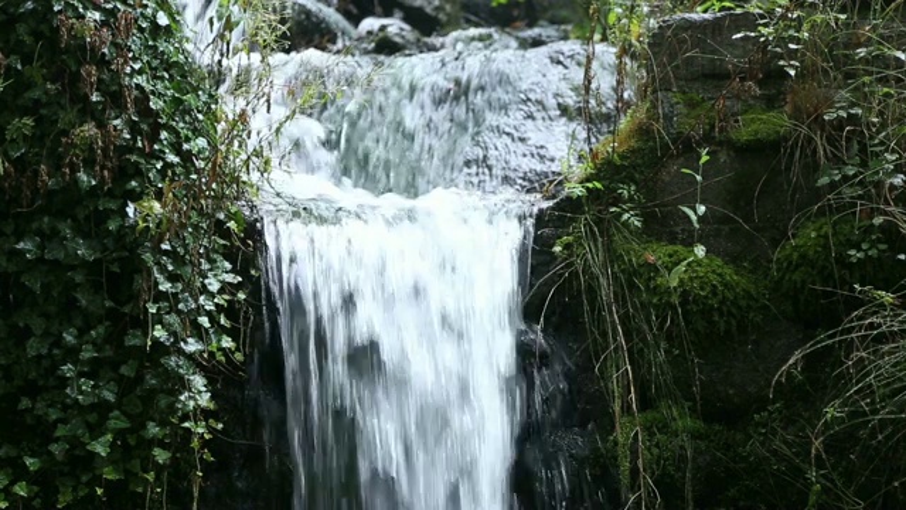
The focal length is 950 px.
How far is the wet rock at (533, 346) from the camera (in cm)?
397.9
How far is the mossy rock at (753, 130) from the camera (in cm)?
415.2
